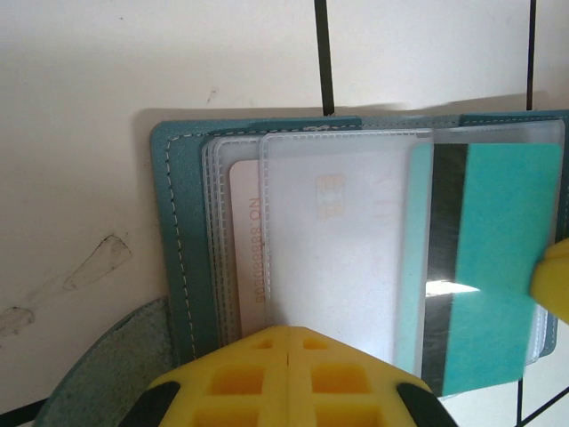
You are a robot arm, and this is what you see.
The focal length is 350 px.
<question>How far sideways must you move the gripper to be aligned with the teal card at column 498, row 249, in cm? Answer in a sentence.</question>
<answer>The lateral move that lines the hand up with the teal card at column 498, row 249 is 6.9 cm to the right.</answer>
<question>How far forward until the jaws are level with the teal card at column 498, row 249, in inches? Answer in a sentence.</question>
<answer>Ignoring sideways offset, the teal card at column 498, row 249 is ahead of the fingertips along the tool axis by 1.1 in.</answer>
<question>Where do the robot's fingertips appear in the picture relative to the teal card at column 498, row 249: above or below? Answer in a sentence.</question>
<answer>The robot's fingertips appear below the teal card at column 498, row 249 in the picture.</answer>
